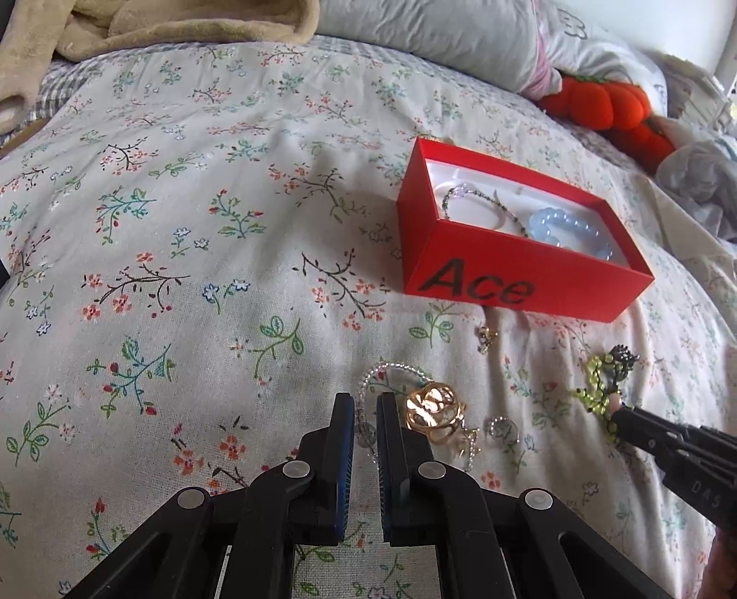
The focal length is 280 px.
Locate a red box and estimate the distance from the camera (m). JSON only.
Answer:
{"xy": [521, 286], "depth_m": 0.192}

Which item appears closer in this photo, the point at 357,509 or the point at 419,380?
the point at 357,509

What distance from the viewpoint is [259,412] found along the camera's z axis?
13.4 cm

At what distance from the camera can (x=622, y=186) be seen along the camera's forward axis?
0.45 m

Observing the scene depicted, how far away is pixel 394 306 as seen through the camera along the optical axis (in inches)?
7.47

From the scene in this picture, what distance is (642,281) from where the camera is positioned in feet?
0.60

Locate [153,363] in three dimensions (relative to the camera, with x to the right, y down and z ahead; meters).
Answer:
(-0.096, 0.024, 0.128)

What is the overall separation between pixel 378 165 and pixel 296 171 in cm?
7.2

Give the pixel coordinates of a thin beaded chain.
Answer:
(484,203)

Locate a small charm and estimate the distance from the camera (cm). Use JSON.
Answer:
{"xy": [486, 334], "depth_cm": 19.5}

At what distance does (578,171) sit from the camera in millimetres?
426

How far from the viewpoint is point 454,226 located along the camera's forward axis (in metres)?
0.16

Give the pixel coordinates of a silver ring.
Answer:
(502, 426)

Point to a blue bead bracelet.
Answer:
(571, 226)

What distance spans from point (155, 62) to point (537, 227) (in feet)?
1.77

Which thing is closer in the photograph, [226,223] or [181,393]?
[181,393]

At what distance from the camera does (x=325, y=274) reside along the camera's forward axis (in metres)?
0.19

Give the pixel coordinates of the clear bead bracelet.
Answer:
(392, 369)

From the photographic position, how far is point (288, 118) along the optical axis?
1.045 ft

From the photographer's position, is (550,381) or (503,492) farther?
(550,381)

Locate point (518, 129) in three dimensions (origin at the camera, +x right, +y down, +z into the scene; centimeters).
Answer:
(21.8, -26.5, 41.3)

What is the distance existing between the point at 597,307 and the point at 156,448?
27.5cm

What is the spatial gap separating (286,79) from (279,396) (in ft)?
1.32
